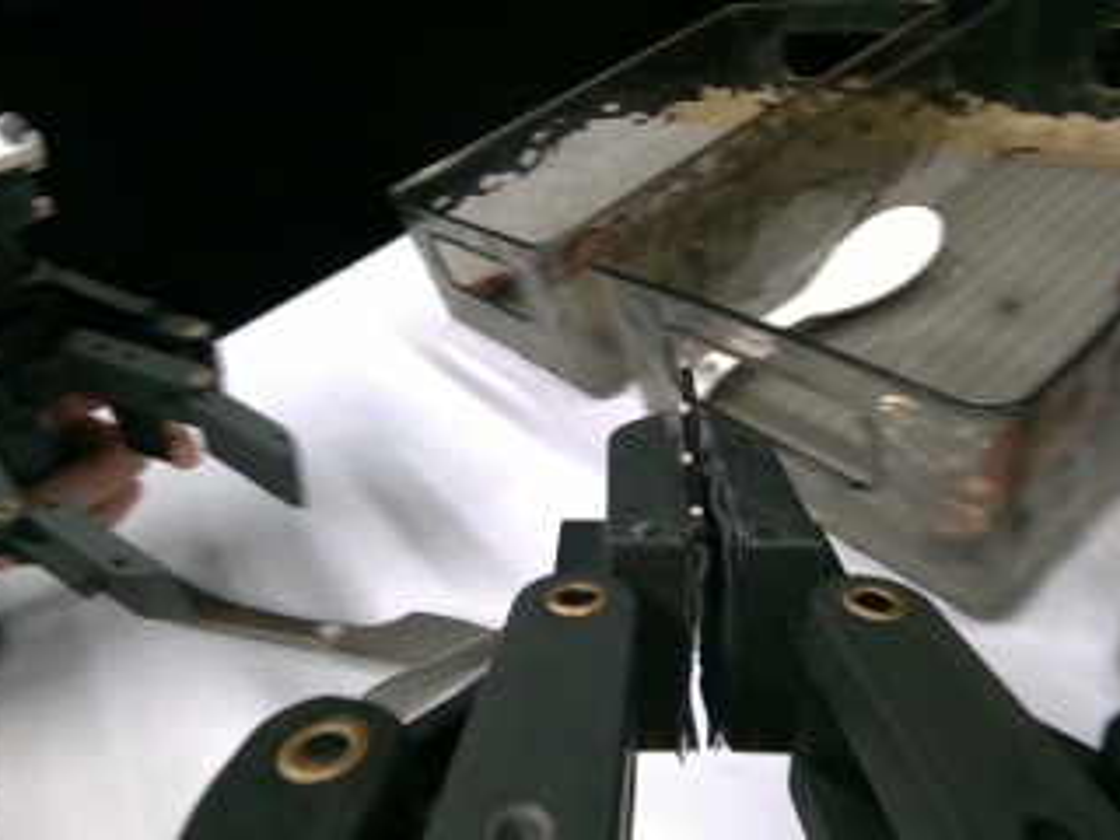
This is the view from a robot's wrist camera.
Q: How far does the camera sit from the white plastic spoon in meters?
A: 0.317 m.
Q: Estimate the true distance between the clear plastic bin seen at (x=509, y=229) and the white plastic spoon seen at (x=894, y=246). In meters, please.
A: 0.220 m.
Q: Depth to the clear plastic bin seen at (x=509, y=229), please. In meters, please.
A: 0.443 m.
